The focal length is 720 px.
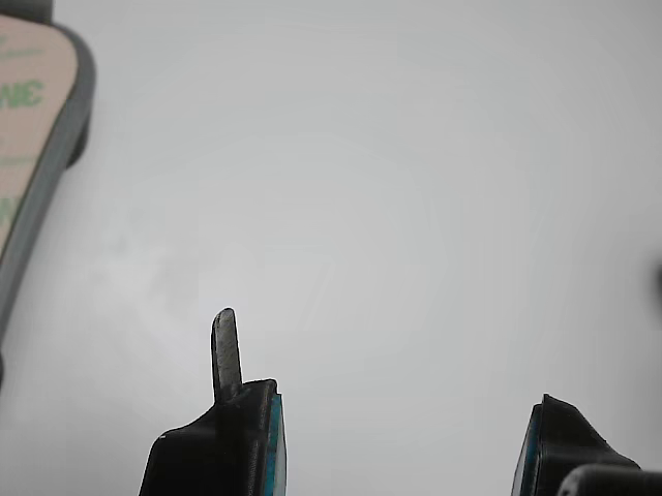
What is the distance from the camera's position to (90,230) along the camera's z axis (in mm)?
285

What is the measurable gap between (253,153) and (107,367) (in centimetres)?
11.6

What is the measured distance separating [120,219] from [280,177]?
76mm

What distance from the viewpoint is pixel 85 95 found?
0.247 m

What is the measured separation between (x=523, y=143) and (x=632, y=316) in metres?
0.116

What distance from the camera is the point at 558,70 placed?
39.3 centimetres

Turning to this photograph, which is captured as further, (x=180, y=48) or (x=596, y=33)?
(x=596, y=33)

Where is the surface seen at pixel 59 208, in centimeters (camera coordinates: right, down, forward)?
(-12.2, -2.4, 28.3)

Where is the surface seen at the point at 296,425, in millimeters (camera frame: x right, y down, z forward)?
(-20, 68, 296)

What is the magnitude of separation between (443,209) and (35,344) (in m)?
0.201

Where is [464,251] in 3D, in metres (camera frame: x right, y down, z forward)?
(0.059, -0.006, 0.344)

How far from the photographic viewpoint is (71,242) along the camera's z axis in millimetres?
282

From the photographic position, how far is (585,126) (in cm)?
39.0

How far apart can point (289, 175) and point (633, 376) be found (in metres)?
0.218

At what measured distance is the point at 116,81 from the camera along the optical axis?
0.305 meters

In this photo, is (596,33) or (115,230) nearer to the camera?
(115,230)

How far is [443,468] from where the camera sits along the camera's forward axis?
31.5 centimetres

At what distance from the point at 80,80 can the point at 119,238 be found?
0.073 m

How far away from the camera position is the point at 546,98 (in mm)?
385

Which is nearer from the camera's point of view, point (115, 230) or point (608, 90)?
point (115, 230)

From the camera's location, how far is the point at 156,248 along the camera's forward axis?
0.962 ft
